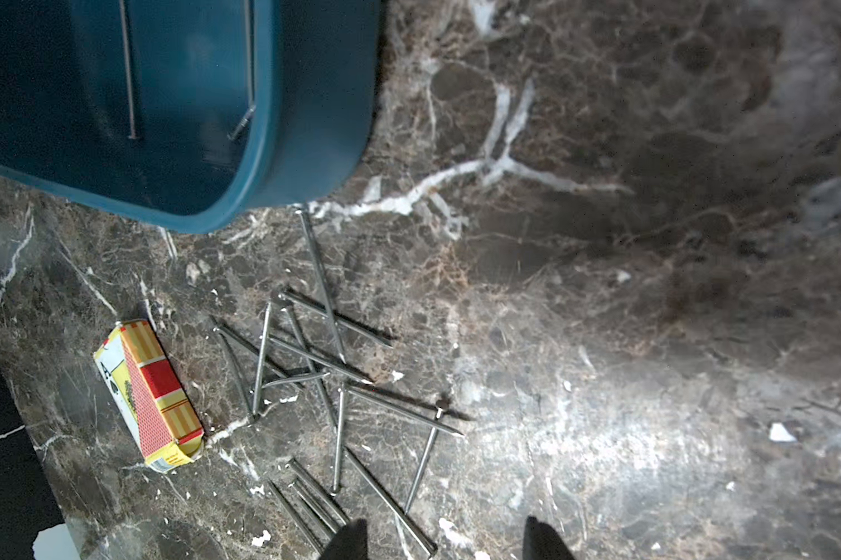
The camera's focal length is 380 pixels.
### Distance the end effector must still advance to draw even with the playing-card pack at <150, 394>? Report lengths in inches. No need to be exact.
6 inches

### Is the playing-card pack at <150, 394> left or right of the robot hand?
Left

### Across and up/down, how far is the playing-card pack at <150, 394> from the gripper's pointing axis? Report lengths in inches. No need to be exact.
Left by 8 inches; down by 3 inches

